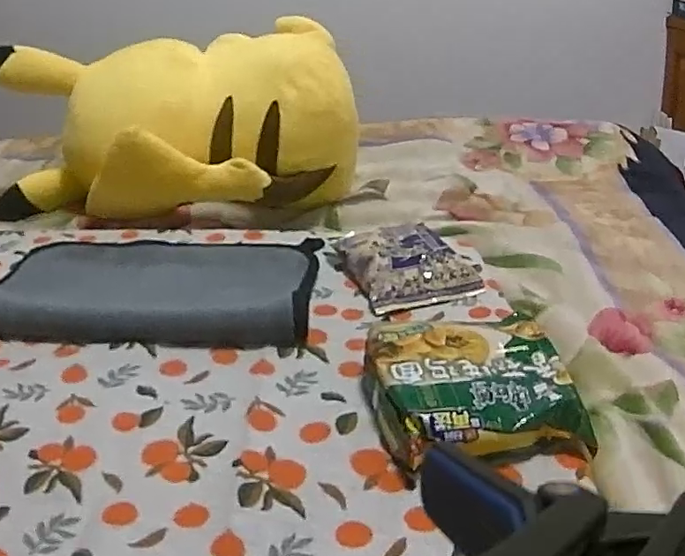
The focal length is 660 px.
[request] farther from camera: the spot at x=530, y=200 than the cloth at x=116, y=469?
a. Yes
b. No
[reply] a
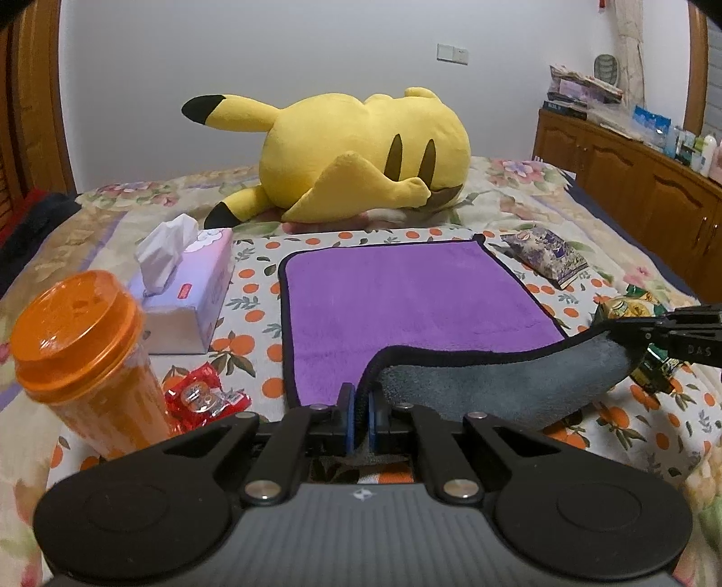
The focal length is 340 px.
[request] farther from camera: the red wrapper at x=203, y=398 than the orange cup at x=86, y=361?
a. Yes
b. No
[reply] a
